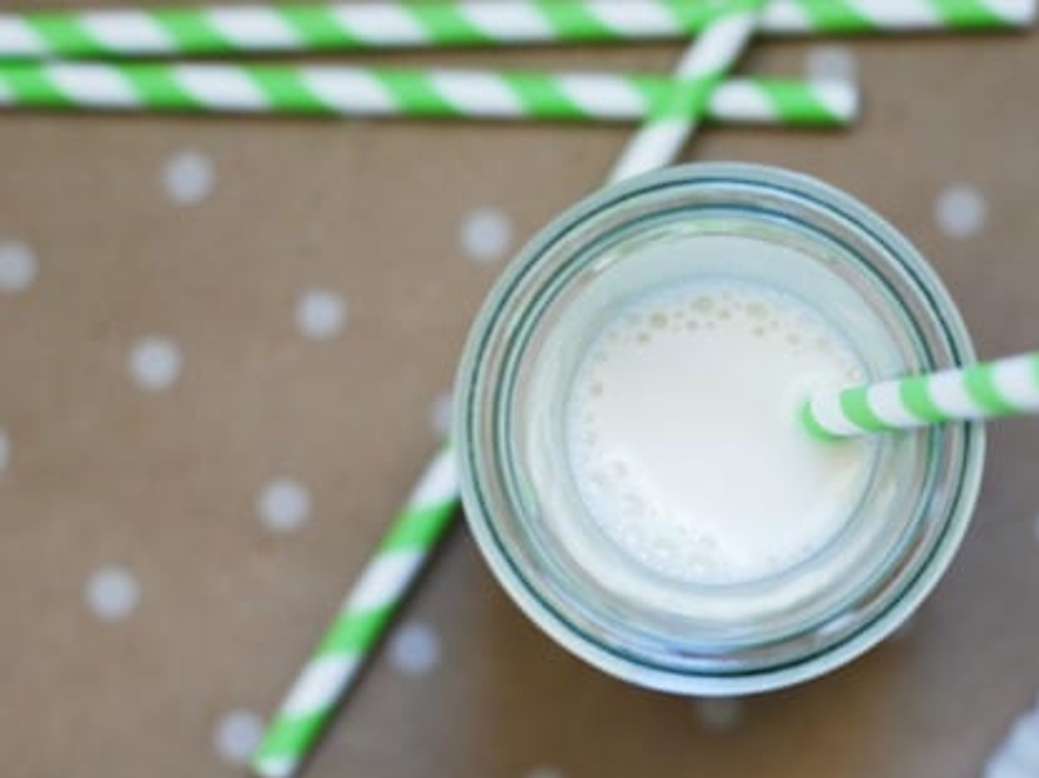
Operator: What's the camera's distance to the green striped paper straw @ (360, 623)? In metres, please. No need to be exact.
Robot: ~0.39 metres
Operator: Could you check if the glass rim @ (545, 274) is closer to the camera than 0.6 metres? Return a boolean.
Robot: true
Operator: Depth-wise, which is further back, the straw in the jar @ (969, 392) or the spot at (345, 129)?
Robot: the spot at (345, 129)
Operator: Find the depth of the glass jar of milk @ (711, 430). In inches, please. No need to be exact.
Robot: ~14 inches
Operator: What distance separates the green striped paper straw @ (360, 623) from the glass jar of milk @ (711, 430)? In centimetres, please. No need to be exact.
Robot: ~6 centimetres
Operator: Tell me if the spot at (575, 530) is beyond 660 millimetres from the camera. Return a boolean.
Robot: false
